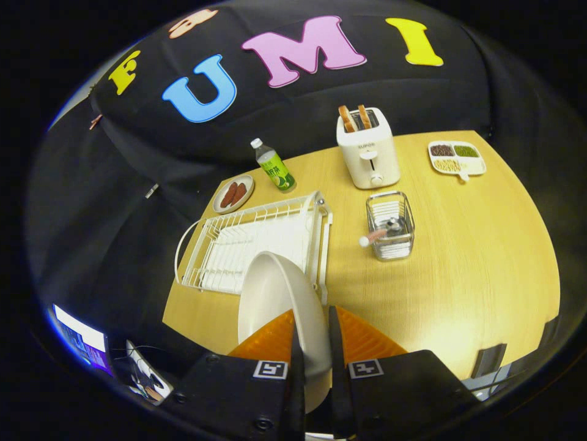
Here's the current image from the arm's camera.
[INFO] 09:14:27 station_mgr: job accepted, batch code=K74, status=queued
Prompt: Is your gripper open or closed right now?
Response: It is closed around a white bowl.

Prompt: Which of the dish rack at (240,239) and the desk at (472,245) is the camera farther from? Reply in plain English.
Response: The dish rack is more distant.

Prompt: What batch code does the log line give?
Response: The batch code is K74.

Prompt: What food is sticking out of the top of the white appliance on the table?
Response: Bread

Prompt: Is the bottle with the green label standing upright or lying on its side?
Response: The bottle is standing upright.

